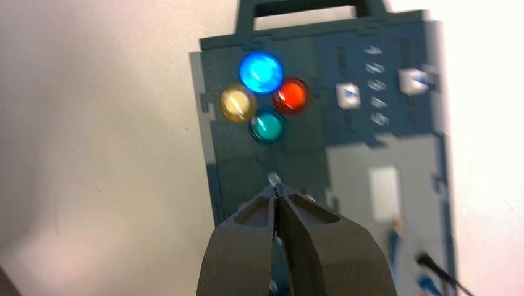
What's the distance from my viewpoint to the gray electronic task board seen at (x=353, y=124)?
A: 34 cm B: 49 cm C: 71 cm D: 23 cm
D
